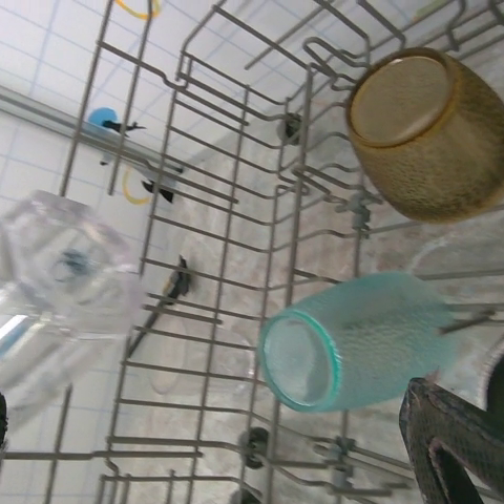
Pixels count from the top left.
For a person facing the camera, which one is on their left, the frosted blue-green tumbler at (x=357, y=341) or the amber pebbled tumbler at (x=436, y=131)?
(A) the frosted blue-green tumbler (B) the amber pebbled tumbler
B
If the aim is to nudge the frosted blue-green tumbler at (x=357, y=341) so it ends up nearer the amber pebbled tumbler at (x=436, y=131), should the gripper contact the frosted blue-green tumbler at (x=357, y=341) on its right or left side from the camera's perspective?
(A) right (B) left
B
